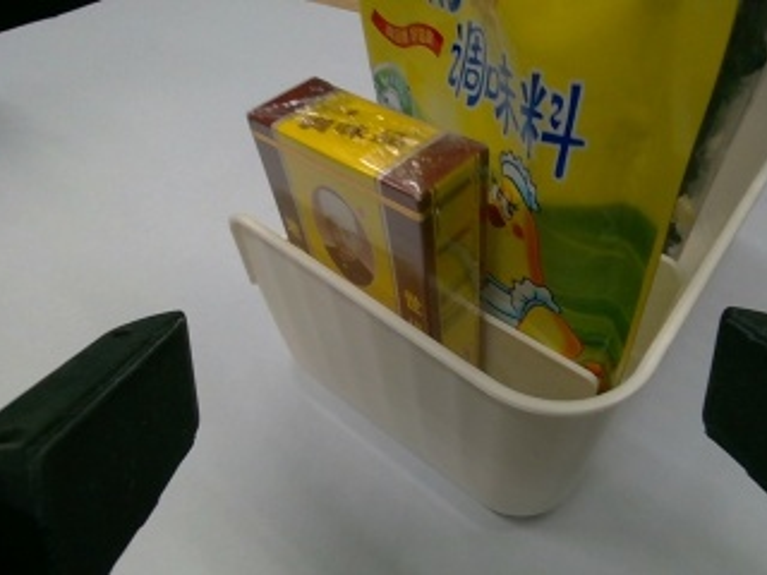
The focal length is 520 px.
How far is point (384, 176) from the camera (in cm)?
11.3
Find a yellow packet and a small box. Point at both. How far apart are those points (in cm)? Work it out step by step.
Yellow packet: pixel (574, 82), depth ≈ 9.8 cm
Small box: pixel (375, 176), depth ≈ 11.3 cm
Gap across the image ≈ 4.1 cm
Depth gap = 11.3 − 9.8 = 1.5 cm
Total distance = √(gap across the image² + depth gap²) = √(4.1² + 1.5²) = 4.4 cm
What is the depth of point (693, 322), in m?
0.241
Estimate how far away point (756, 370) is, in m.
0.078
